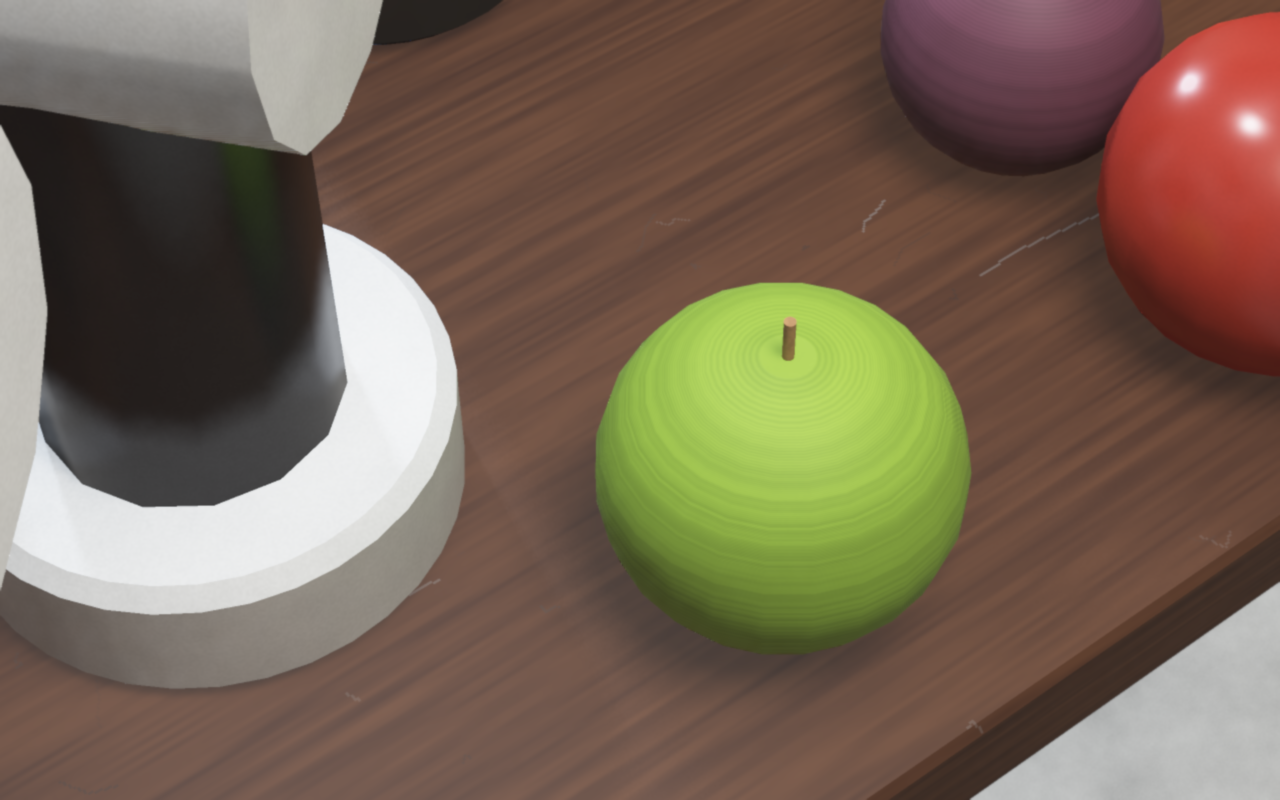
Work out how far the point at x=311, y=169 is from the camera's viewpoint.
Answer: about 46.7 cm
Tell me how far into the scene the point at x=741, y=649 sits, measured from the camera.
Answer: about 49.9 cm
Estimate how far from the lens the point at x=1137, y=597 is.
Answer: about 52.4 cm
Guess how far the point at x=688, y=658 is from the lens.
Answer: about 51.5 cm
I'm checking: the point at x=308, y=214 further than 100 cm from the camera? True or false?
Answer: false
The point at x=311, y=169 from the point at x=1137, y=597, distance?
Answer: about 19.7 cm
